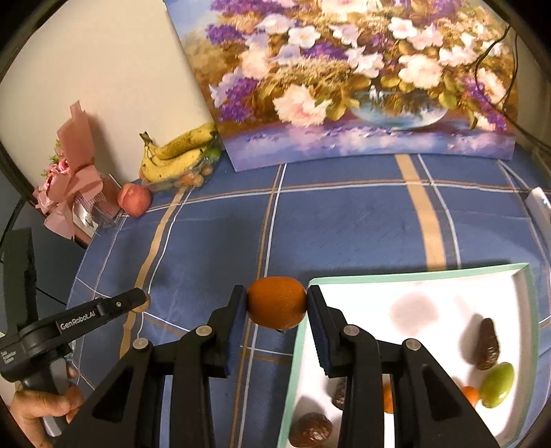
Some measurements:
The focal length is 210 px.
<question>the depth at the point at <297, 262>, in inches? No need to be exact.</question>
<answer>10 in.</answer>
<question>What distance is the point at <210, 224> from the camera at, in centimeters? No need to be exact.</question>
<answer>33 cm.</answer>
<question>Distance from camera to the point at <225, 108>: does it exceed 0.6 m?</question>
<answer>No.</answer>
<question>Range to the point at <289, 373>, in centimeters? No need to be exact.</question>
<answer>18 cm.</answer>
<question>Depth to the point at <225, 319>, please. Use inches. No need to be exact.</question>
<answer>3 in.</answer>
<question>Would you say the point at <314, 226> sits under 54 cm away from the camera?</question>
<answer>Yes.</answer>
